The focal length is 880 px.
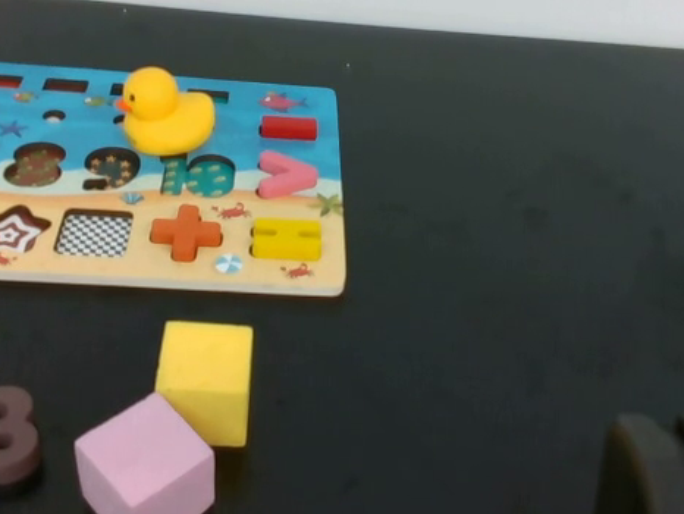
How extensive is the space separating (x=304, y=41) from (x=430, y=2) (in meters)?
0.103

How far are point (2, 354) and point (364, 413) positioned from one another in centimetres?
14.6

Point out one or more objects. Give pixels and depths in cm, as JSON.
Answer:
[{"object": "board", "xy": [286, 275], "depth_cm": 39.7}]

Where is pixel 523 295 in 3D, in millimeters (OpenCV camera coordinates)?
(82, 18, 405)

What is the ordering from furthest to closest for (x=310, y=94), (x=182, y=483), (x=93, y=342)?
(x=310, y=94)
(x=93, y=342)
(x=182, y=483)

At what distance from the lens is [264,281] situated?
39.3cm

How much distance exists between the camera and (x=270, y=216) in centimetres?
42.6

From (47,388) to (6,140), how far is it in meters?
0.174

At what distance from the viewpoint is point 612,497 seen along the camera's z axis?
11.2 cm

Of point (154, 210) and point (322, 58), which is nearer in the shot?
point (154, 210)

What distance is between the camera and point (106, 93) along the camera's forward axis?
50.1 cm

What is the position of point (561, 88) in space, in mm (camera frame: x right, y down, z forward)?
(132, -101, 540)

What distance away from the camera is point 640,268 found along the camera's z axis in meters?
0.428

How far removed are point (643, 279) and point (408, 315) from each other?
117mm

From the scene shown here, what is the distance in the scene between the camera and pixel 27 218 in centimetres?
41.3

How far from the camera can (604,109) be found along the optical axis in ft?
1.730

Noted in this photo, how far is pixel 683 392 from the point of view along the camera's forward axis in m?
0.374

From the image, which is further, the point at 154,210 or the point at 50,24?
the point at 50,24
